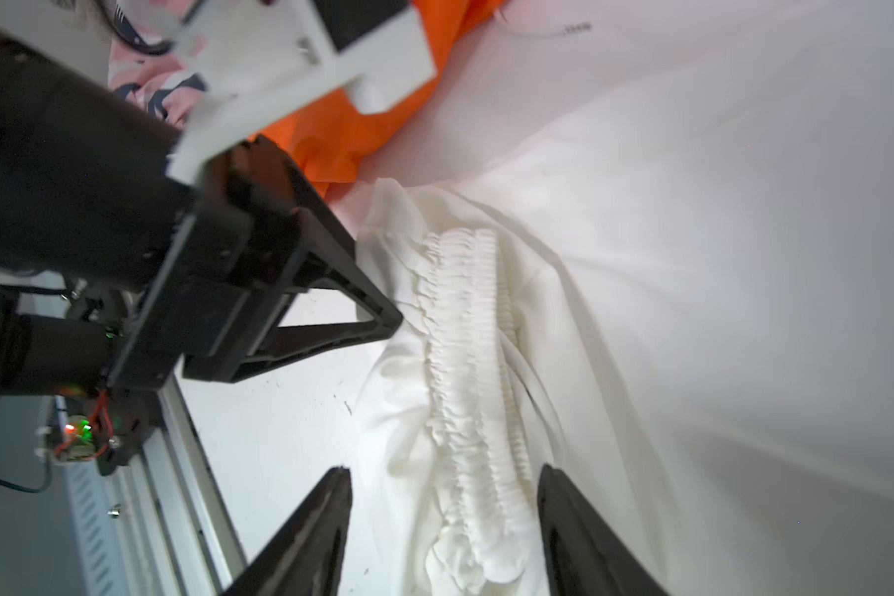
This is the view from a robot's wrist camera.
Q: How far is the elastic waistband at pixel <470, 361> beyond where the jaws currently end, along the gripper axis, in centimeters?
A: 6.2 centimeters
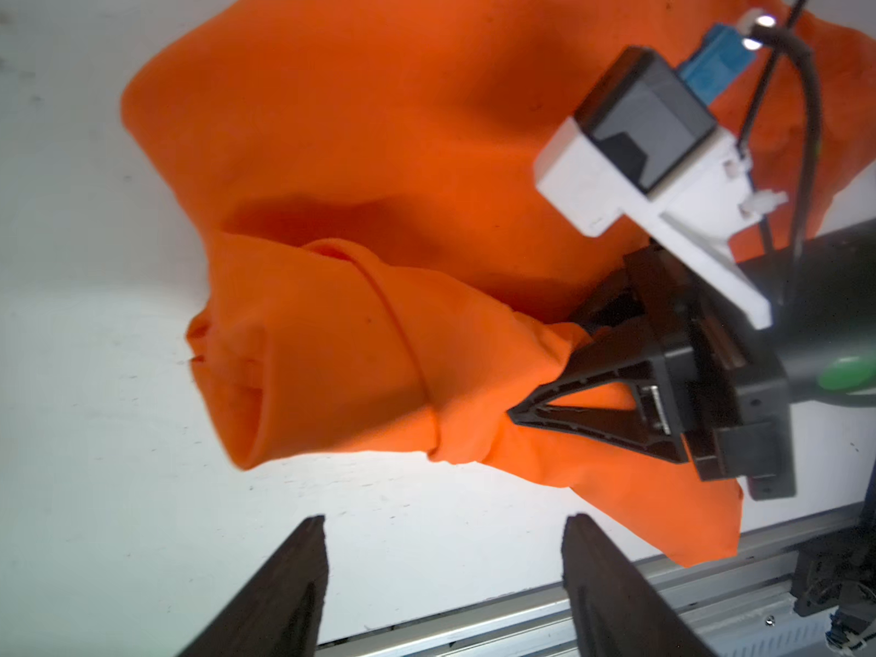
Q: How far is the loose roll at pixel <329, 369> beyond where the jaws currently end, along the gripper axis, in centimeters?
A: 2.5 centimeters
